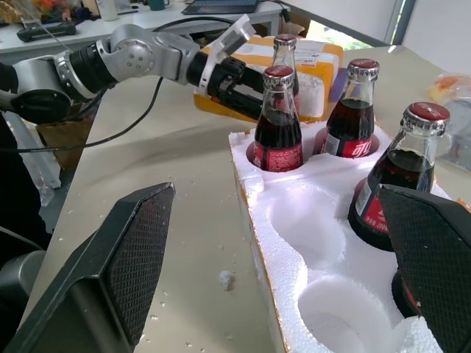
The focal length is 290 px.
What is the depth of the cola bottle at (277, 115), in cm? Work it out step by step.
Actual size: about 10.3 cm
Opposite edges: (277, 65), (277, 171)
Size in pixels = 171 - 65 = 106 px
Depth = focal length * actual size / size in pixels = 290 * 10.3 / 106 = 28.2 cm
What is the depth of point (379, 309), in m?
0.207
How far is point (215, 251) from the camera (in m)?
0.335
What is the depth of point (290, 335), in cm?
17.6
